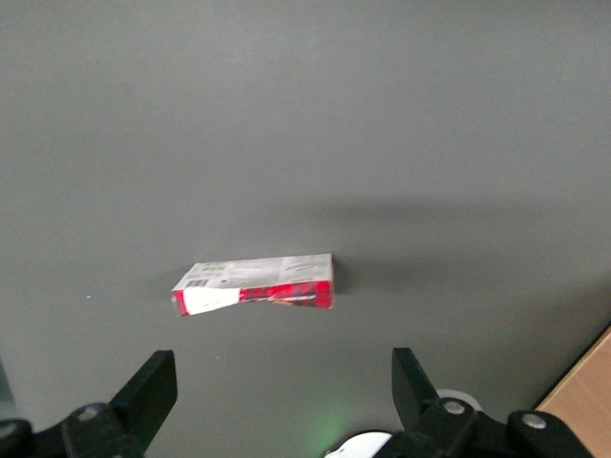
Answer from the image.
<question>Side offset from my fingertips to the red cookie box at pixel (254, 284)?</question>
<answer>2.3 inches to the left</answer>
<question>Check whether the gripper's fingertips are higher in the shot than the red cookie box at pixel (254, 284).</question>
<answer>no</answer>
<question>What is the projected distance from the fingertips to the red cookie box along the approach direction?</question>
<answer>12.7 inches</answer>
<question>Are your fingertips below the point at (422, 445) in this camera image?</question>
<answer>no</answer>
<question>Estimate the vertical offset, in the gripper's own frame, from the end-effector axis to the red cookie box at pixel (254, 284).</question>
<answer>2.7 inches down</answer>
